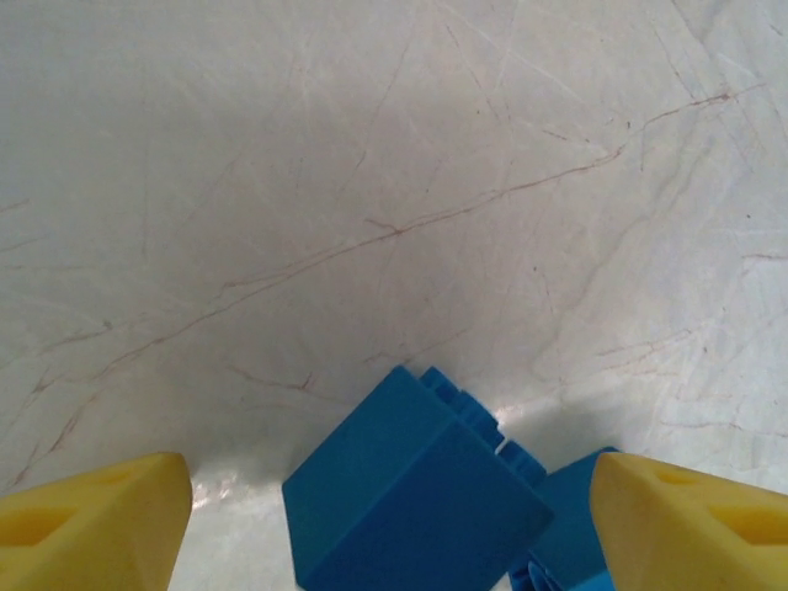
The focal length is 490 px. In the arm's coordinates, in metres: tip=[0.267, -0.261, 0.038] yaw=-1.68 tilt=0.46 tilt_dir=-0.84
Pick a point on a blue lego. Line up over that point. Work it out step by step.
Blue lego: pixel (406, 501)
Where the gripper would land: (391, 480)
Gap right in the image ~ -0.001 m
Gap up in the image ~ 0.002 m
Image right, in the arm's axes = (cos(yaw), sin(yaw)) = (cos(-1.68), sin(-1.68)) = (-0.109, -0.994)
Image up, in the arm's axes = (-sin(yaw), cos(yaw)) = (0.994, -0.109)
Move = gap right * image right + gap up * image up = -0.001 * (-0.109, -0.994) + 0.002 * (0.994, -0.109) = (0.002, 0.001) m
New position = tip + move = (0.267, -0.261) + (0.002, 0.001) = (0.269, -0.260) m
Length of the move = sqrt(0.002**2 + 0.001**2) = 0.002 m
Lined up already (within 0.02 m)? 0.002 < 0.02, so yes
